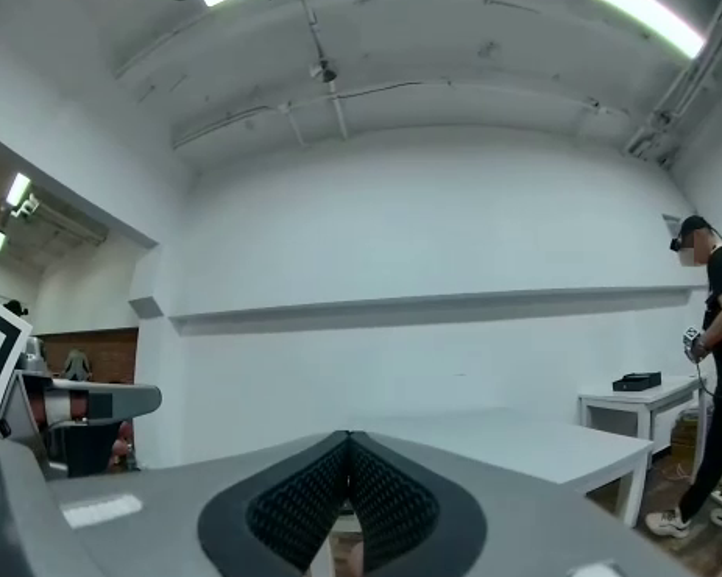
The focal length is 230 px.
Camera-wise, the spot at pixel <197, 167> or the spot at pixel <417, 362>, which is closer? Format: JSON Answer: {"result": "spot at pixel <417, 362>"}
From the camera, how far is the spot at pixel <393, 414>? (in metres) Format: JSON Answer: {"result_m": 1.2}
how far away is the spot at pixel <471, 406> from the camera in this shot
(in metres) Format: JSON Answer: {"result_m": 1.1}
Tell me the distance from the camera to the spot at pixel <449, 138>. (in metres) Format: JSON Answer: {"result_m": 1.6}
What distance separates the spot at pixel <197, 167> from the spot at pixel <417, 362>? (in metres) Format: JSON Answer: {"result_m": 2.7}
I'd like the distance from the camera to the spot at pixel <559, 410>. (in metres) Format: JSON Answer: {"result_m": 1.0}
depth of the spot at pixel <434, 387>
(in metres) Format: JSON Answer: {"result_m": 1.2}
